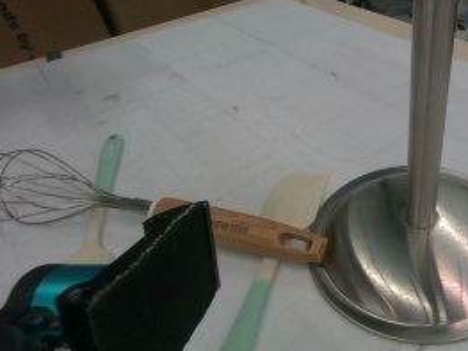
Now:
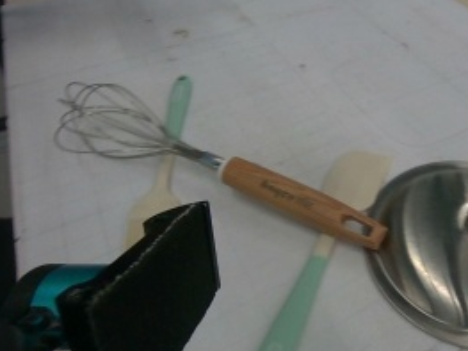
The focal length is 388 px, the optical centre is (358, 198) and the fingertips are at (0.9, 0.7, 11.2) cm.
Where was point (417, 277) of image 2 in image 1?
[367, 281]
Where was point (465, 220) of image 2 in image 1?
[406, 216]
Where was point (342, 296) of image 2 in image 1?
[290, 317]
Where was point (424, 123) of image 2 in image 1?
[359, 138]
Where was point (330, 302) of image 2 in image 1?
[277, 324]
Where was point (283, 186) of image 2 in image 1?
[216, 216]
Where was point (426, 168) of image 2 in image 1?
[366, 177]
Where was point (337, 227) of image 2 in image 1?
[276, 246]
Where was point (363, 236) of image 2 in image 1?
[305, 251]
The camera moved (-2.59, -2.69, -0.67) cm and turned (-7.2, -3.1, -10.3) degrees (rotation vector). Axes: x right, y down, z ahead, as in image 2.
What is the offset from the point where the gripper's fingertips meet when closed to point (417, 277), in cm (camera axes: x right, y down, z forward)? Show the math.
In image 1: (367, 281)
Lens distortion: small
With the camera's turn undone = (367, 281) rotated by (7.2, 3.1, 10.3) degrees = (377, 234)
Parallax in y = 234 - 277 = -43 px
Pixels from centre = 234 - 198 = 36 px
Depth = (focal length · move down - pixels from centre · move ahead) / parallax = (388 · (-2.69) - 36 · (-0.67)) / (-43) = (-1043.72 - (-24.12)) / (-43) = -1019.6 / (-43) = 23.7 cm
Right of the camera = (x - centre x) · depth / focal length = (417 - 358) · 23.7 / 388 = 3.6 cm
Down from the camera = (y - centre y) · depth / focal length = (277 - 198) · 23.7 / 388 = 4.8 cm
Offset = (right, down, depth) - fingertips = (3.6, 4.8, 23.7) - (0.9, 0.7, 11.2) = (2.7, 4.1, 12.5) cm
Would closing now pinch that exact spot? no
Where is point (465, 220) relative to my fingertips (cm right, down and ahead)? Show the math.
In image 1: (406, 216)
Lens distortion: small
With the camera's turn undone = (406, 216) rotated by (7.2, 3.1, 10.3) degrees = (428, 178)
Parallax in y = 178 - 220 = -42 px
Pixels from centre = 178 - 198 = -20 px
Depth = (focal length · move down - pixels from centre · move ahead) / parallax = (388 · (-2.69) - (-20) · (-0.67)) / (-42) = (-1043.72 - 13.4) / (-42) = -1057.12 / (-42) = 25.2 cm
Right of the camera = (x - centre x) · depth / focal length = (465 - 358) · 25.2 / 388 = 6.9 cm
Down from the camera = (y - centre y) · depth / focal length = (220 - 198) · 25.2 / 388 = 1.4 cm
Offset = (right, down, depth) - fingertips = (6.9, 1.4, 25.2) - (0.9, 0.7, 11.2) = (6.0, 0.7, 14.0) cm
Would closing now pinch that exact spot? no
